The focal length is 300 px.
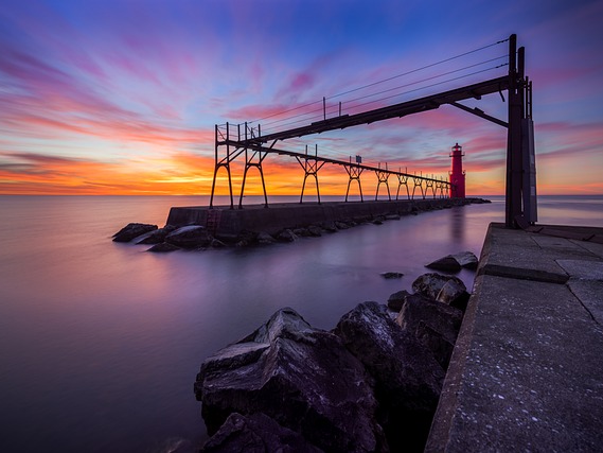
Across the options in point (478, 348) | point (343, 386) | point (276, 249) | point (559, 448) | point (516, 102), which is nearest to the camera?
point (559, 448)

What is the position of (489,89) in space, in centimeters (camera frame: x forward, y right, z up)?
(887, 542, 395)

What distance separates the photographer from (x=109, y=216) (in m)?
38.0

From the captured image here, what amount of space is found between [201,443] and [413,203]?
50269mm

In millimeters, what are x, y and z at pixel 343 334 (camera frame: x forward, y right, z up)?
(3455, 478, -1233)

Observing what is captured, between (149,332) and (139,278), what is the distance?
15.3 ft

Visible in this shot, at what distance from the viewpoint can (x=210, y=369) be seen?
3126 millimetres

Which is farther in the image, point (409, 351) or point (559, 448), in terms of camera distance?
point (409, 351)

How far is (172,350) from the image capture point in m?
5.03

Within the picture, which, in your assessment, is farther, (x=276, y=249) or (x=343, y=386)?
(x=276, y=249)

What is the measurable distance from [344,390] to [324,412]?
0.34 m

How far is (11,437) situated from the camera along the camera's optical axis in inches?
123

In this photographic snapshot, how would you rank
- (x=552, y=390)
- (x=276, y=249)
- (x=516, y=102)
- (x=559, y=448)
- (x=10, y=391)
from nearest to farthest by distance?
(x=559, y=448)
(x=552, y=390)
(x=10, y=391)
(x=516, y=102)
(x=276, y=249)

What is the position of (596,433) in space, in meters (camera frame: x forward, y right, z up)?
(1.36, 1.30, -0.92)

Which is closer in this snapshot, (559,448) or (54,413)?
(559,448)

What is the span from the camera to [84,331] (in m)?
5.74

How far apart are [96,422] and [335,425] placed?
2.78 meters

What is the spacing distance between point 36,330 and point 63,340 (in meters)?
0.99

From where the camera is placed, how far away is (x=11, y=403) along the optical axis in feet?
11.9

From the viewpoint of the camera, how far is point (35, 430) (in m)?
3.22

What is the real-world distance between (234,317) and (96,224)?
28920mm

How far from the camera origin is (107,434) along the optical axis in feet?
10.4

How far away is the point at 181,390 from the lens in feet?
12.8
